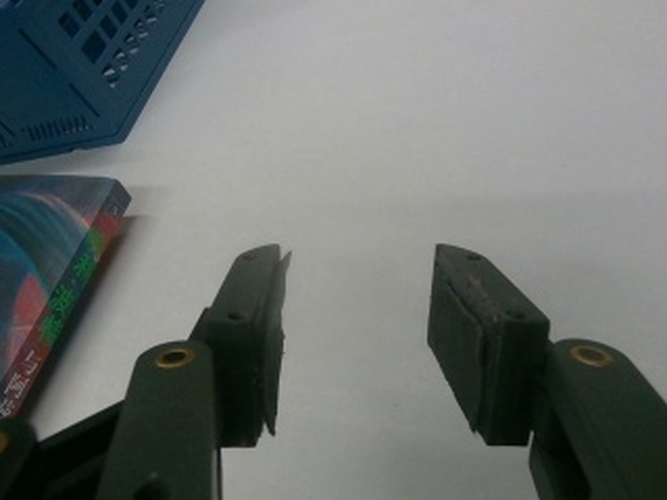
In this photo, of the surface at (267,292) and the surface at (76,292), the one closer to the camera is the surface at (267,292).
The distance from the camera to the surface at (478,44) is 24cm.
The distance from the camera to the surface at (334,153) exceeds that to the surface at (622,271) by 8cm.
